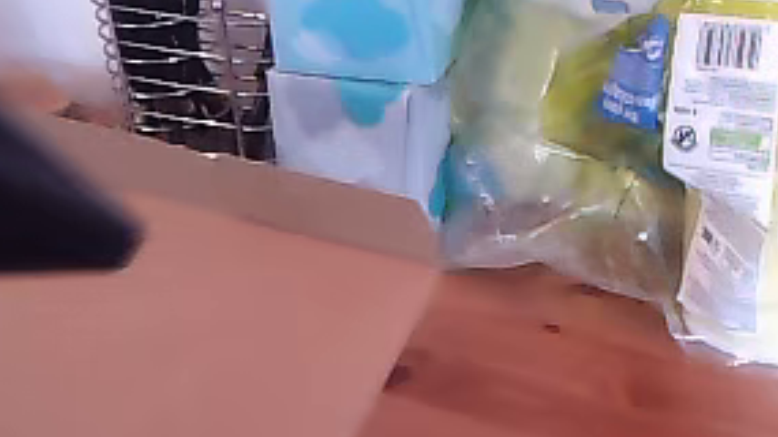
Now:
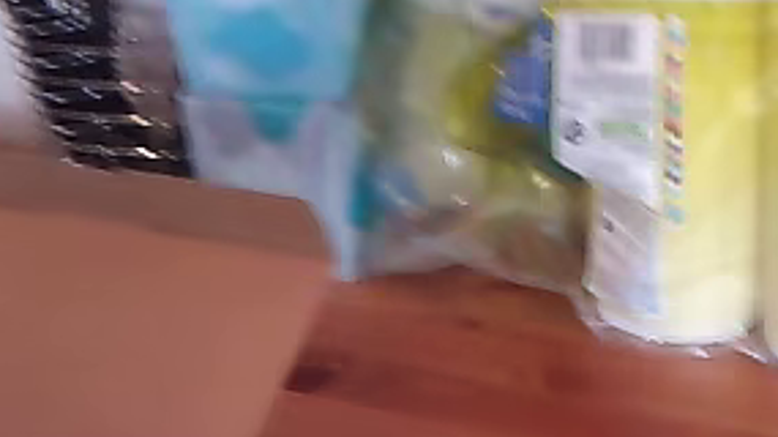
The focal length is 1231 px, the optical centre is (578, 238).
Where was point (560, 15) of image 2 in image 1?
[681, 14]
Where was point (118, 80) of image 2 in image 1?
[201, 48]
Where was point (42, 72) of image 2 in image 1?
[123, 35]
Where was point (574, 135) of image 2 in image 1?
[682, 140]
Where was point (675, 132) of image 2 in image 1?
out of view
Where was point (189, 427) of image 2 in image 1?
[275, 436]
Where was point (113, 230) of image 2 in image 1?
[202, 214]
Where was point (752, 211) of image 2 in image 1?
out of view
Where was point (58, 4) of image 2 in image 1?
out of view
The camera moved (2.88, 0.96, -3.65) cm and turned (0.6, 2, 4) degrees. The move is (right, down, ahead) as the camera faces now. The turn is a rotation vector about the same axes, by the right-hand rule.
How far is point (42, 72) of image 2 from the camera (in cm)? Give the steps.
Match in image 1: (123, 35)
Lens distortion: small
Corrected for the turn = (123, 35) rotated by (-0.6, -2, -4) degrees = (61, 80)
Disparity in x = 61 - 42 = 19 px
Pixels from centre = 61 - 578 = -517 px
Depth = (focal length × move right - pixels from centre × move ahead) / disparity = (1231 × 2.88 - (-517) × (-3.65)) / 19 = (3545.28 - 1887.05) / 19 = 1658.23 / 19 = 87.3 cm
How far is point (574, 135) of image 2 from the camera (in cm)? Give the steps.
Match in image 1: (682, 140)
Lens distortion: small
Corrected for the turn = (682, 140) rotated by (-0.6, -2, -4) degrees = (632, 148)
Disparity in x = 632 - 574 = 58 px
Pixels from centre = 632 - 578 = 54 px
Depth = (focal length × move right - pixels from centre × move ahead) / disparity = (1231 × 2.88 - 54 × (-3.65)) / 58 = (3545.28 - (-197.1)) / 58 = 3742.38 / 58 = 64.5 cm
